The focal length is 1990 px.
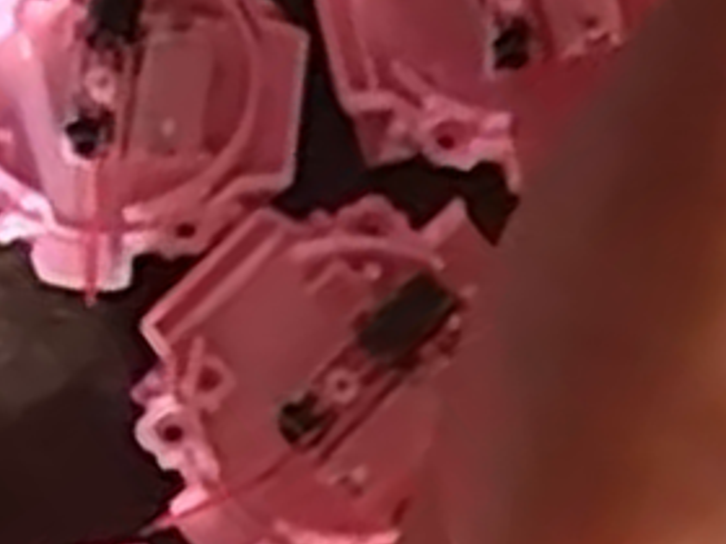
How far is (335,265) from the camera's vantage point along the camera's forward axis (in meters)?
0.26

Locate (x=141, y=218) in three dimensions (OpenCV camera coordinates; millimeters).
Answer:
(-29, -7, 261)

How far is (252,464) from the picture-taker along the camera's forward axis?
10.09 inches

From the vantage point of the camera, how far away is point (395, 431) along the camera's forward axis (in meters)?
0.25

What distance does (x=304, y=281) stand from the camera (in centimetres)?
26.7

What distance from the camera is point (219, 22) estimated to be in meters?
0.27

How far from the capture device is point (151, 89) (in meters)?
0.27

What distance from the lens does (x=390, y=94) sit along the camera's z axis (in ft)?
0.89

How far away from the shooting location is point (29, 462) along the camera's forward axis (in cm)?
26.6

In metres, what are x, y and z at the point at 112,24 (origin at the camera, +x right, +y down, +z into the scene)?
(-0.034, -0.034, 0.273)

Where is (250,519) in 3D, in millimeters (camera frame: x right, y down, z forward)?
(-14, 31, 252)

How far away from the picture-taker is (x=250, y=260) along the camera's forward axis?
10.23 inches
